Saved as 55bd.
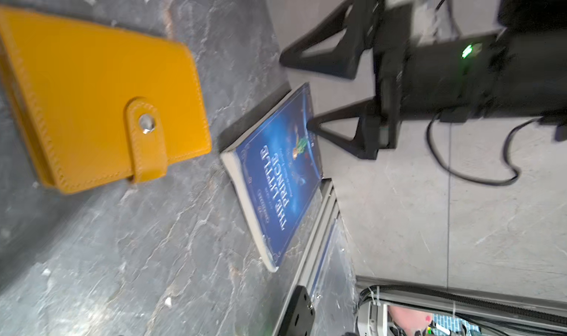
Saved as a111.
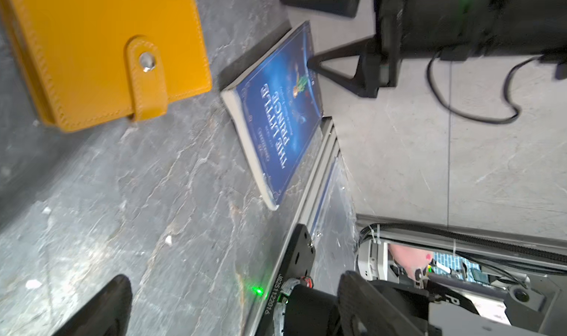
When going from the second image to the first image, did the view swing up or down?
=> up
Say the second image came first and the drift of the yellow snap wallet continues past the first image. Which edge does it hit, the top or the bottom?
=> the bottom
